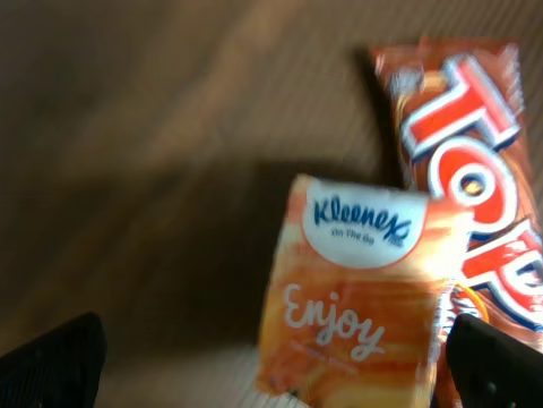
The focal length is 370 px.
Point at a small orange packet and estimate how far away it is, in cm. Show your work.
Location: (375, 239)
Edge pixels: (271, 278), (438, 316)
Size in pixels = sqrt((438 - 271)^2 + (316 - 278)^2) = 171 px
Physical size: about 4.8 cm
Distance from the camera = focal length * physical size / size in pixels = 370 * 4.8 / 171 = 10.4 cm
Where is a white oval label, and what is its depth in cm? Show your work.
Location: (362, 220)
Edge pixels: (304, 219), (420, 235)
Size in pixels = sqrt((420 - 304)^2 + (235 - 219)^2) = 117 px
Physical size: about 3.3 cm
Distance from the camera = focal length * physical size / size in pixels = 370 * 3.3 / 117 = 10.4 cm
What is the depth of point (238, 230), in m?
0.140
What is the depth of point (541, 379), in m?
0.061
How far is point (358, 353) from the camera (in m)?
0.100
